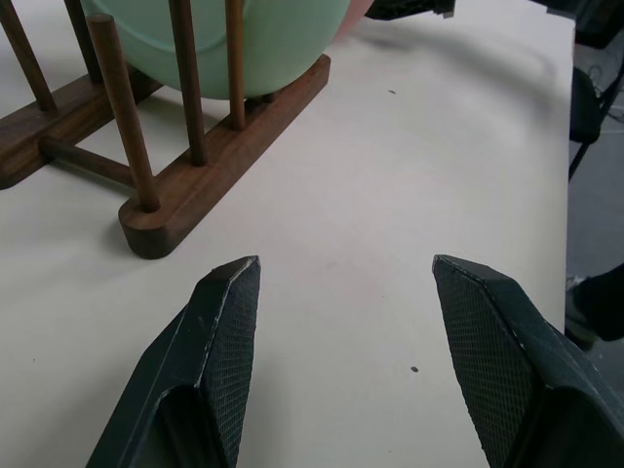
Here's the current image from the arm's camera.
closer: pixel (217, 372) or pixel (226, 56): Pixel (217, 372).
closer: pixel (3, 147) or pixel (71, 327): Pixel (71, 327).
closer: pixel (386, 26) or pixel (355, 245): Pixel (355, 245).
pixel (209, 412) distance to camera: 2.4 in.
dist pixel (386, 26) to pixel (226, 56): 11.2 in.
real distance pixel (355, 245) to pixel (3, 147): 7.2 in.
